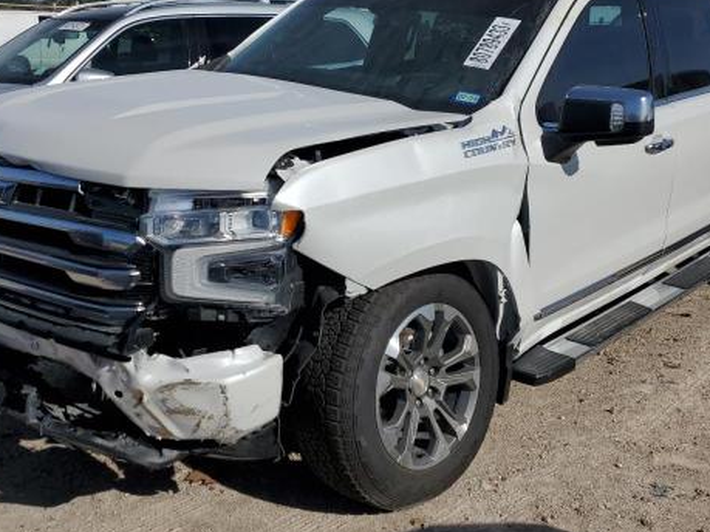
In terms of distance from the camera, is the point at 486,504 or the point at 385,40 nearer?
the point at 486,504

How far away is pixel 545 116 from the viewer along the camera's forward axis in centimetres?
369

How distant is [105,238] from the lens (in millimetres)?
2793

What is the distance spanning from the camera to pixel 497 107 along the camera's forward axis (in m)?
3.50

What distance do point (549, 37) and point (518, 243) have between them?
89 centimetres

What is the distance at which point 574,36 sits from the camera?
12.8 feet

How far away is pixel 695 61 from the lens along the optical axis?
190 inches

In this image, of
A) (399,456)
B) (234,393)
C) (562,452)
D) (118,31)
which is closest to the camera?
(234,393)

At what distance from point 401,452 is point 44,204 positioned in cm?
149

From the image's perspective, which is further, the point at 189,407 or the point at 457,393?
the point at 457,393

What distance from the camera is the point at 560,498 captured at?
11.6 feet

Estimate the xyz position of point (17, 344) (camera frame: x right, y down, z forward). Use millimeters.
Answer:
(-1114, 257, 3076)

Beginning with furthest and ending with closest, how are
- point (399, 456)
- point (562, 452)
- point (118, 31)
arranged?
point (118, 31), point (562, 452), point (399, 456)

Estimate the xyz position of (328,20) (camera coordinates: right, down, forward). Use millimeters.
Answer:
(-129, -1202, 4468)

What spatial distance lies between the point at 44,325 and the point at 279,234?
0.84 m

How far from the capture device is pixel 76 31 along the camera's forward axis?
703 cm

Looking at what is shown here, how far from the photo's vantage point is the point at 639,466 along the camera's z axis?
377cm

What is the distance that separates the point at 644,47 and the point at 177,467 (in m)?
2.91

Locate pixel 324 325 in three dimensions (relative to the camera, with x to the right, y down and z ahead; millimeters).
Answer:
(-100, 193, 2995)

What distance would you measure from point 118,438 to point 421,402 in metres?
1.06

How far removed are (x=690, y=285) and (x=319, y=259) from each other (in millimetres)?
2752

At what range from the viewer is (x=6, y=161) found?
10.4ft
